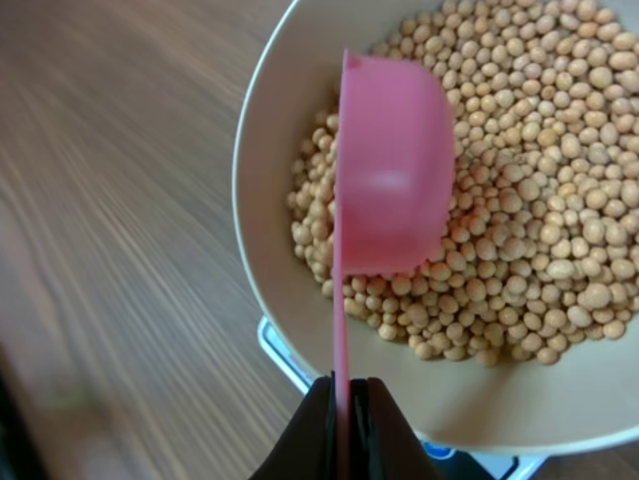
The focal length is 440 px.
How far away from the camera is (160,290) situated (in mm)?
333

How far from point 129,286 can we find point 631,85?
34.5cm

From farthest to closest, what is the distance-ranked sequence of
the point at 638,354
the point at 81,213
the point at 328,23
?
the point at 81,213 → the point at 328,23 → the point at 638,354

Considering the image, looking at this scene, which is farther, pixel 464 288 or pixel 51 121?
pixel 51 121

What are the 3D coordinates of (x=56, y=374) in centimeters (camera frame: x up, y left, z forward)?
(-11.8, 22.8, 39.4)

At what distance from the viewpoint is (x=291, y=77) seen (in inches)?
6.65

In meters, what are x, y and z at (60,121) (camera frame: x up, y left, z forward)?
(0.115, 0.249, 0.436)

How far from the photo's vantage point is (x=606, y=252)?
13.4 centimetres

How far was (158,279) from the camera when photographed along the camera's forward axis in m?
0.34

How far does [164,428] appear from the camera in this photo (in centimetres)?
31.6

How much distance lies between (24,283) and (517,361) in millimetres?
460

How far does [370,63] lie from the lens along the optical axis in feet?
0.40

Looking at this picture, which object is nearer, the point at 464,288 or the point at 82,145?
the point at 464,288

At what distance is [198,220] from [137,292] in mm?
83

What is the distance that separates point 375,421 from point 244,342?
22.4 cm

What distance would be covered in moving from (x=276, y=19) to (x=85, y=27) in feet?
0.79

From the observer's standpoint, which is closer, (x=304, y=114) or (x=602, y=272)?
(x=602, y=272)

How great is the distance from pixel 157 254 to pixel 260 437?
0.514 ft

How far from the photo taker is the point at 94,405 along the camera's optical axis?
36.2 centimetres

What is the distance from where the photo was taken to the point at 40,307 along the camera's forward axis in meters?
0.42

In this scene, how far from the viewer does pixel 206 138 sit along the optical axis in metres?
0.32

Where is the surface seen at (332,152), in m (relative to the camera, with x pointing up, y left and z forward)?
(0.036, -0.006, 0.179)

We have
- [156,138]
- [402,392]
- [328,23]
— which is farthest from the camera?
[156,138]
